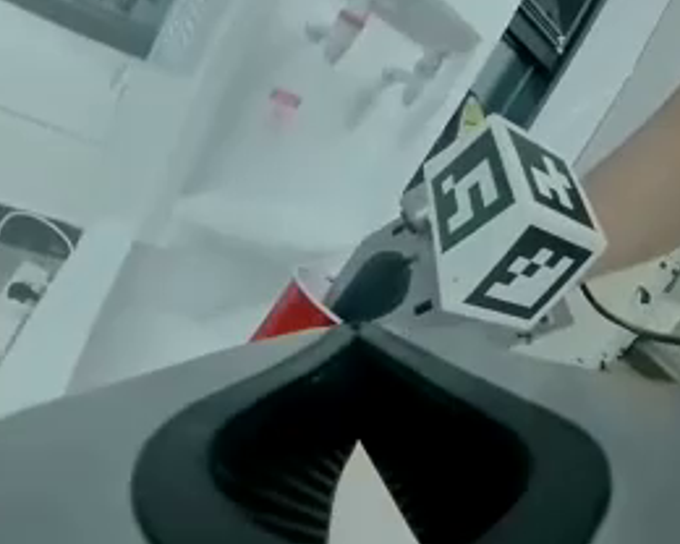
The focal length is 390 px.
Input: Locate the cup and estimate the distance from the camera (inches). (Use NOT_FOUND if it's out of view.)
Output: column 296, row 315, 11 inches
